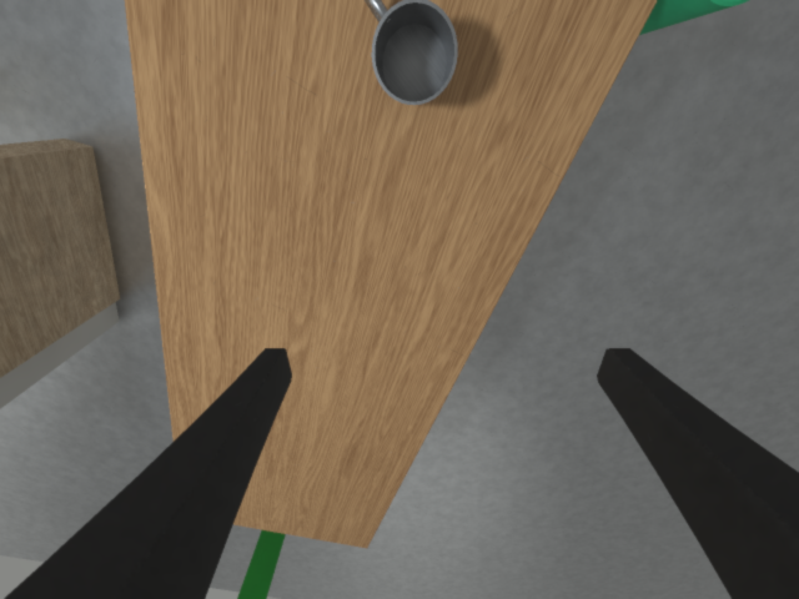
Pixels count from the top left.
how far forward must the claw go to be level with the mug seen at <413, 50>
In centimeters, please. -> roughly 38.1 cm
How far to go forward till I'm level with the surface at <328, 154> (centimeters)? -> roughly 38.8 cm
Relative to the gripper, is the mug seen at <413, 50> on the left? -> yes
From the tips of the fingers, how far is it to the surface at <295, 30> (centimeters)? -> roughly 44.1 cm
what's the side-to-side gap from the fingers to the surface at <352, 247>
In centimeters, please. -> left 10.0 cm
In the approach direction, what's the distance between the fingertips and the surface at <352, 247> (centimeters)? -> roughly 39.1 cm
